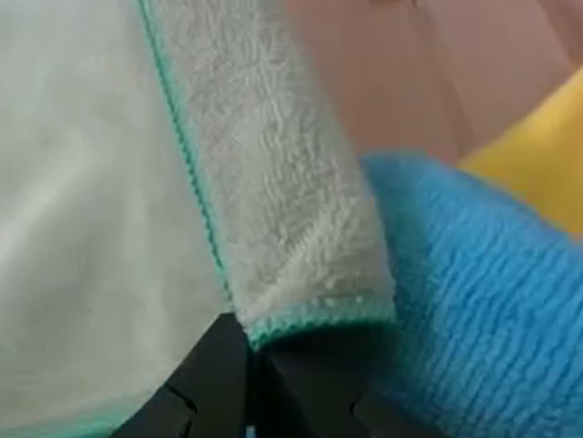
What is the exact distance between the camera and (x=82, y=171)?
177 millimetres

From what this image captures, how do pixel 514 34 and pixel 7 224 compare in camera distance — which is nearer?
pixel 7 224

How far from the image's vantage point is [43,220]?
16.9 centimetres

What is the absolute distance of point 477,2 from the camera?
22.0 centimetres

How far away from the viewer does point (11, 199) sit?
0.566 feet

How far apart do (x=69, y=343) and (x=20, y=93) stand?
0.326 feet

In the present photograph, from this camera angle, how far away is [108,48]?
0.205m

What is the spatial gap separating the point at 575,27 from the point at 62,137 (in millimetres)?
178

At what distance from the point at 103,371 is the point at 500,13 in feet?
0.592

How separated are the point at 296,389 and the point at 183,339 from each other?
0.261 ft

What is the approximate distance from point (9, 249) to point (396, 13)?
157mm

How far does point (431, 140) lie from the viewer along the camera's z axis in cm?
18.8

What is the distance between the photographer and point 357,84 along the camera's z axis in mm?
199

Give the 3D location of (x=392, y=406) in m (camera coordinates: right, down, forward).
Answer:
(0.012, 0.023, 0.071)

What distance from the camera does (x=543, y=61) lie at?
0.205m

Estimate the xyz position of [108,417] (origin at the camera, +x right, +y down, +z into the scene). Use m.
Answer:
(-0.046, 0.050, 0.138)

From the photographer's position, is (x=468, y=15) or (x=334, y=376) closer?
(x=334, y=376)

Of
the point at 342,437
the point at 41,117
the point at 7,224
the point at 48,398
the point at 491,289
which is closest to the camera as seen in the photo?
the point at 342,437

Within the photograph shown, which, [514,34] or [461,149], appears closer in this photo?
[461,149]

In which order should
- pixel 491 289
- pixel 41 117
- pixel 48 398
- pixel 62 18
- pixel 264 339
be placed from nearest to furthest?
pixel 264 339
pixel 491 289
pixel 48 398
pixel 41 117
pixel 62 18

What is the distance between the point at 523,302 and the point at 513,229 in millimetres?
16

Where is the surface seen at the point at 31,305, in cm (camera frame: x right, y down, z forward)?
(-7.5, 2.5, 15.5)

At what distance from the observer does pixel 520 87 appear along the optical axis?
19.9 cm
